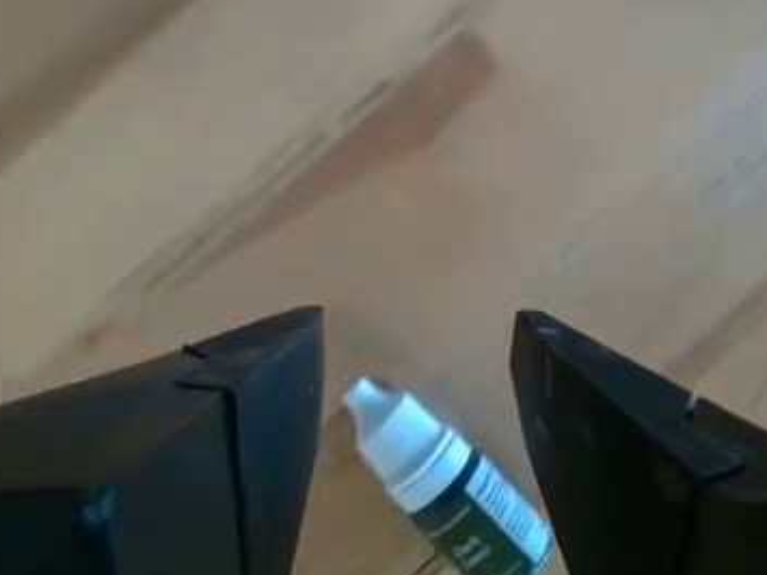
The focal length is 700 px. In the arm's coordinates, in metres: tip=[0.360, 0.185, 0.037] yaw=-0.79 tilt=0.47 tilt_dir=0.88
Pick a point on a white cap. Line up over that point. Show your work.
White cap: at (407, 442)
Spot straight below the gripper: (420, 322)
Gap right in the picture ≈ -0.003 m
Gap up in the picture ≈ -0.021 m
Picture right, in the arm's axes = (cos(yaw), sin(yaw)) = (cos(-0.79), sin(-0.79)) = (0.704, -0.710)
Picture up, in the arm's axes = (-sin(yaw), cos(yaw)) = (0.710, 0.704)
Move = gap right * picture right + gap up * picture up = -0.003 * (0.704, -0.710) + (-0.021) * (0.710, 0.704) = (-0.017, -0.013) m
New position = tip + move = (0.360, 0.185) + (-0.017, -0.013) = (0.343, 0.172) m
Length of the move = sqrt((-0.017)^2 + (-0.013)^2) = 0.021 m
Lined up before moving (within 0.02 m)? 0.021 >= 0.02, so no
